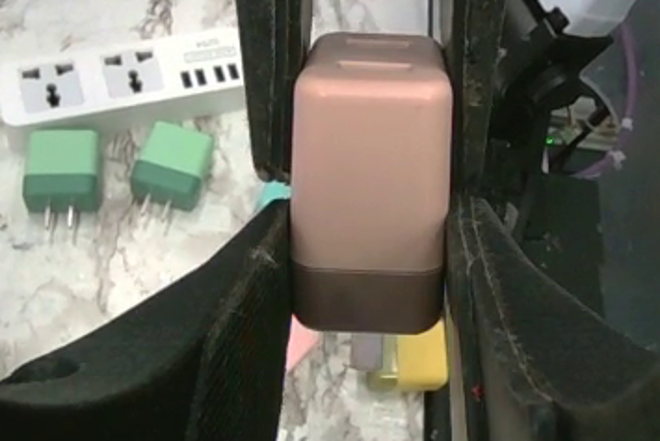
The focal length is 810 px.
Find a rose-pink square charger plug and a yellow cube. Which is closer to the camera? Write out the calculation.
Rose-pink square charger plug: pixel (369, 164), depth ≈ 13.1 cm
Yellow cube: pixel (419, 360), depth ≈ 47.3 cm
Comparison: 13.1 < 47.3
Closer: rose-pink square charger plug
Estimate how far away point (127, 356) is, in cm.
7.8
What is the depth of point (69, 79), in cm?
50.3
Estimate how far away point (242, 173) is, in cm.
53.4
